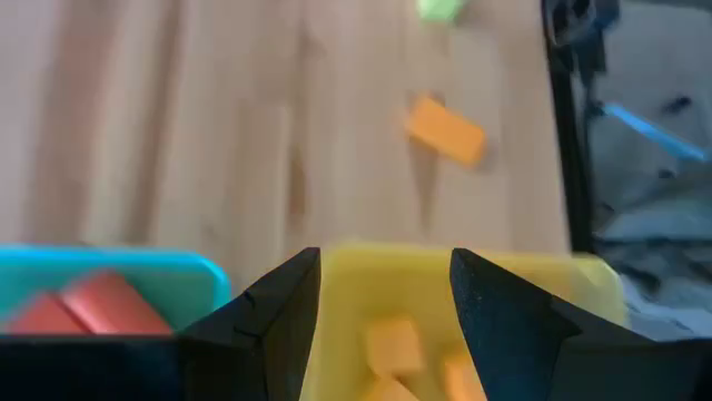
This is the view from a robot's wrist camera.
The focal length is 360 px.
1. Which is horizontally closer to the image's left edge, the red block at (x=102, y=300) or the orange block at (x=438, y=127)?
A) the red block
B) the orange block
A
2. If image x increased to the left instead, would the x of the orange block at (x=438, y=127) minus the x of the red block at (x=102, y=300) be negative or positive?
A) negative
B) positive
A
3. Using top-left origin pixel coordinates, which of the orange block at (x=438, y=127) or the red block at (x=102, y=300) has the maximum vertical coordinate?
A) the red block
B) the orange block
A
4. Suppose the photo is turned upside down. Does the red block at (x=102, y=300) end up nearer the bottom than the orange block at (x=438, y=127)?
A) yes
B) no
B
